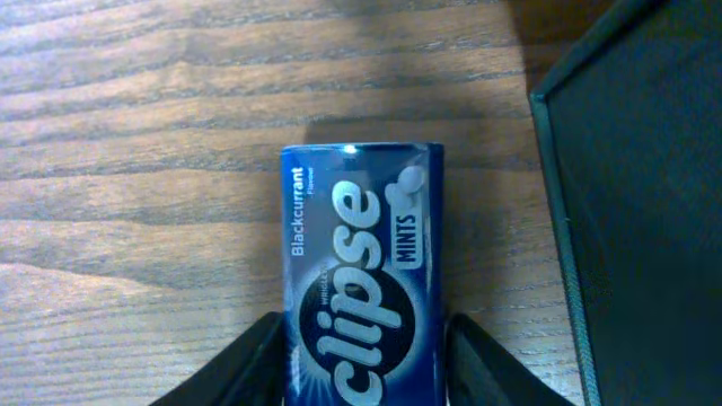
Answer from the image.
Operator: In this image, which is closer: the surface at [28, 58] or the surface at [600, 270]?
Robot: The surface at [600, 270]
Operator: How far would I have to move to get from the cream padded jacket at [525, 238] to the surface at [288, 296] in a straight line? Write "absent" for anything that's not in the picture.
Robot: absent
Operator: what is distance of the mint tin to the camera
Write "absent" for anything that's not in the picture.
Robot: 0.082 m
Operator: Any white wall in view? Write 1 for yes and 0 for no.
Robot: 0
